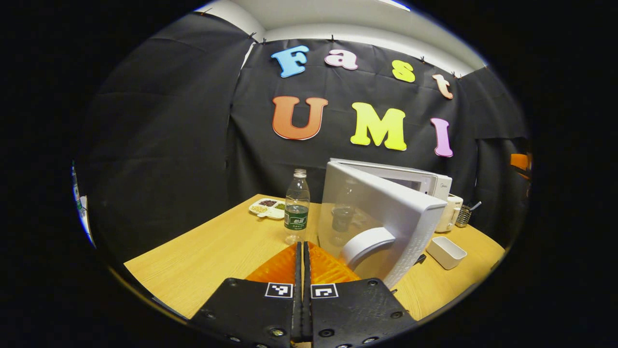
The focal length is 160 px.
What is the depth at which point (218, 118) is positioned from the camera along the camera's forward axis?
25.42 inches

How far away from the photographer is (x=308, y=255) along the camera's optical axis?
0.368ft

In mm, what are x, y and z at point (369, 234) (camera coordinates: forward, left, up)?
(120, -55, -59)

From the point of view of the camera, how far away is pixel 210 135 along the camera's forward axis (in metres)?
0.628

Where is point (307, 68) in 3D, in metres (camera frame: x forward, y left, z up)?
(0.746, -0.003, 0.759)

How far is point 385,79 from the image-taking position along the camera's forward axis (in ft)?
2.327

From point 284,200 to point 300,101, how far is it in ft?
2.000

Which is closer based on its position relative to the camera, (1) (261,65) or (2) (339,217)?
(2) (339,217)

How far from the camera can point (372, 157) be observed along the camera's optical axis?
780mm

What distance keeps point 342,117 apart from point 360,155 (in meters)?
0.263

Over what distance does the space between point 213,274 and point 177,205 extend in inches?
21.29

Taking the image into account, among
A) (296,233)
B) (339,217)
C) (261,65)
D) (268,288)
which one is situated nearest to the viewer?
(268,288)

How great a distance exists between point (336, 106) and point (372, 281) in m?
0.887

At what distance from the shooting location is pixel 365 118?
768 mm

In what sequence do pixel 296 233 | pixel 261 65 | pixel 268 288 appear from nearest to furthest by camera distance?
pixel 268 288 < pixel 296 233 < pixel 261 65

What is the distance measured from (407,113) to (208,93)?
1119 mm

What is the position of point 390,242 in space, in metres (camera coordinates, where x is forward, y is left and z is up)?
(0.106, -0.070, -0.064)

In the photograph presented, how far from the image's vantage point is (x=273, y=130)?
0.771 metres

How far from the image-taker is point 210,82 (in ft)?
1.741

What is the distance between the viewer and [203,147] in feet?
2.008

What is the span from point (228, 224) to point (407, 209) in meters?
0.459

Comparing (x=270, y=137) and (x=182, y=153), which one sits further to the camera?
(x=270, y=137)
